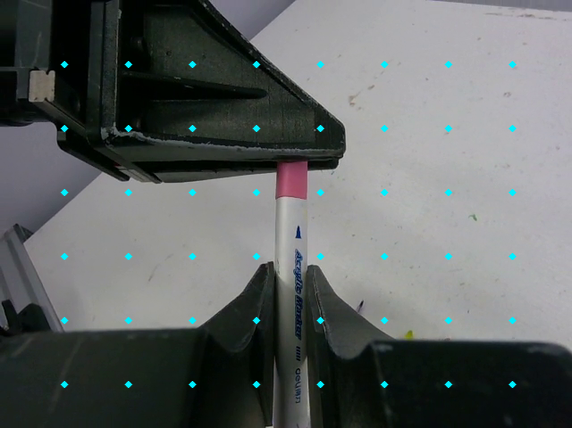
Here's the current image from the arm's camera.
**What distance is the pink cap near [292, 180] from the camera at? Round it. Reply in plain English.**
14 cm from the camera.

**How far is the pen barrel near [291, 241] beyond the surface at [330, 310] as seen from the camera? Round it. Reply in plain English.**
It's 4 cm deeper.

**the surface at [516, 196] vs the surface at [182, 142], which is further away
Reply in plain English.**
The farther one is the surface at [516, 196].

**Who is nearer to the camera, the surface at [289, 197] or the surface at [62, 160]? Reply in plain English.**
The surface at [289, 197], by the look of it.

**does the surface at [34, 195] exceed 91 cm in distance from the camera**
No.

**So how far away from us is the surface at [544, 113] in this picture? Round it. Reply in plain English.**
I'd say 37 cm.

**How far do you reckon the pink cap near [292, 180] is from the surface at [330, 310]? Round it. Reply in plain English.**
About 6 cm.

